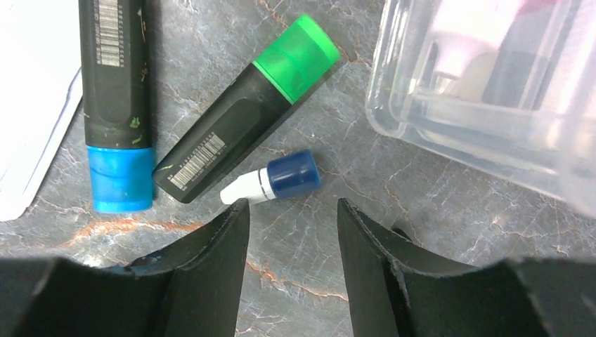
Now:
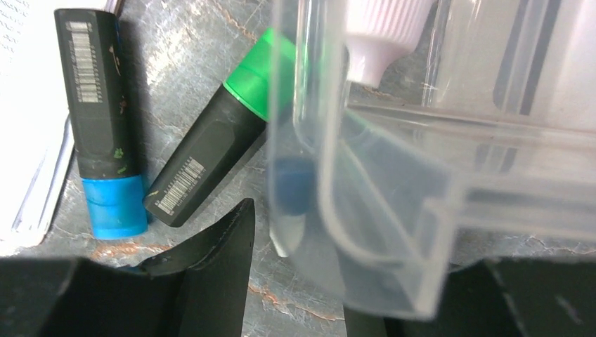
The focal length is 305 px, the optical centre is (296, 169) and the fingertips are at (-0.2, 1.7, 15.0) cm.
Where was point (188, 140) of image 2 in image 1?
[210, 115]
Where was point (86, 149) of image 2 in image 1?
[99, 115]
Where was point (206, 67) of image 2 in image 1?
[232, 44]
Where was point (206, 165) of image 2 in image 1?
[227, 142]
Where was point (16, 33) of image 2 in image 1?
out of view
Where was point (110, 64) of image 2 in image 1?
[137, 27]
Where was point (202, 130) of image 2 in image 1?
[228, 106]
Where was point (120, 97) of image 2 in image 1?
[142, 64]
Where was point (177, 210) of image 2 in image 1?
[190, 185]
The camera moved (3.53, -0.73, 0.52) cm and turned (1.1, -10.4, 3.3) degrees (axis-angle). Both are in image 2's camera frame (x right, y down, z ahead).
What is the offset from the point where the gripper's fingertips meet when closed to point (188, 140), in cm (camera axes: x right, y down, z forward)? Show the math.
In image 1: (210, 115)
Lens distortion: small
Without the rotation = (210, 115) rotated by (-1.1, 10.4, -3.3) degrees = (265, 126)
Disparity in x = 265 - 188 = 77 px
Pixels from centre = 265 - 296 = -31 px
Depth = (focal length * move right - pixels from centre * move ahead) / disparity = (305 * 3.53 - (-31) * 0.52) / 77 = (1076.65 - (-16.12)) / 77 = 1092.77 / 77 = 14.2 cm
Right of the camera = (x - centre x) * depth / focal length = (188 - 296) * 14.2 / 305 = -5.0 cm
Down from the camera = (y - centre y) * depth / focal length = (140 - 169) * 14.2 / 305 = -1.4 cm
From the fingertips = (right, down, depth) - fingertips = (-5.0, -1.4, 14.2) - (-0.2, 1.7, 15.0) = (-4.8, -3.1, -0.8) cm
Is that point where the fingertips would close? no
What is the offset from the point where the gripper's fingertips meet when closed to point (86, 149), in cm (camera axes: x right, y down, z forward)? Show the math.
In image 1: (99, 115)
Lens distortion: small
Without the rotation = (99, 115) rotated by (-1.1, 10.4, -3.3) degrees = (168, 135)
Disparity in x = 168 - 86 = 82 px
Pixels from centre = 168 - 296 = -128 px
Depth = (focal length * move right - pixels from centre * move ahead) / disparity = (305 * 3.53 - (-128) * 0.52) / 82 = (1076.65 - (-66.56)) / 82 = 1143.21 / 82 = 13.9 cm
Right of the camera ≈ -9.7 cm
Down from the camera ≈ -1.0 cm
From the fingertips = (right, down, depth) - fingertips = (-9.7, -1.0, 13.9) - (-0.2, 1.7, 15.0) = (-9.5, -2.7, -1.1) cm
Is that point where the fingertips would close? no
